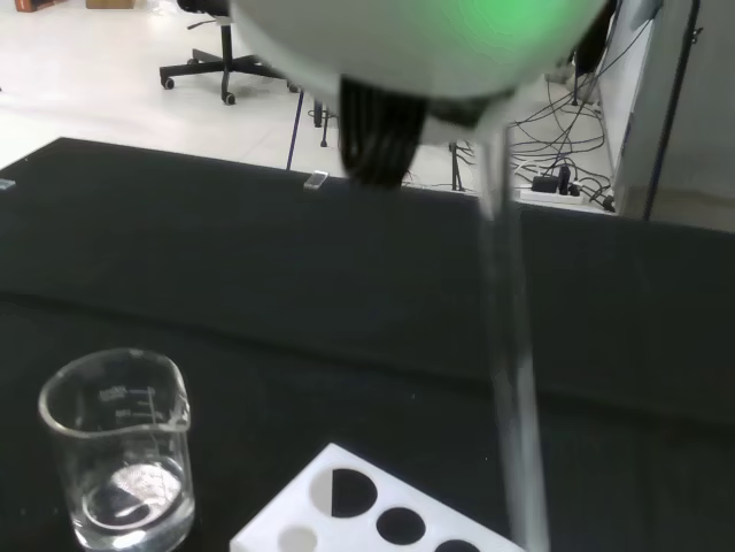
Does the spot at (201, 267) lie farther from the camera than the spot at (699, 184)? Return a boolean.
false

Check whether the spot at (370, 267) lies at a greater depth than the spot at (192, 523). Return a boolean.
true

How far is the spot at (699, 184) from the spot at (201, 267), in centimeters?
approx. 192.7 cm

